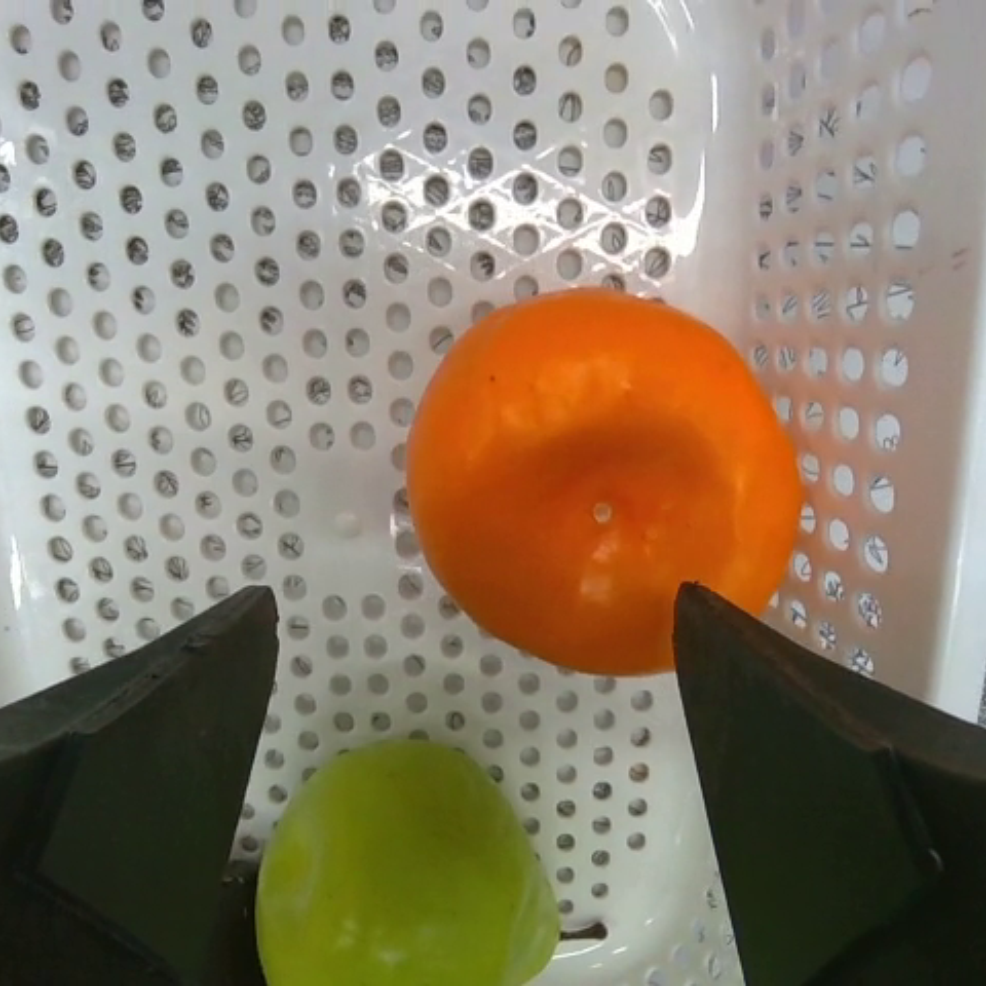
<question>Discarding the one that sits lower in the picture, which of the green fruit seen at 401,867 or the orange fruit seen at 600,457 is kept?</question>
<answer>the orange fruit</answer>
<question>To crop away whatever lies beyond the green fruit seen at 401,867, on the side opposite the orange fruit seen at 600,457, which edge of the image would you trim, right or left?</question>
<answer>left</answer>
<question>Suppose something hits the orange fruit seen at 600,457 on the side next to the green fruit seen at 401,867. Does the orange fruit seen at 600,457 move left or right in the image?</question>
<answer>right</answer>
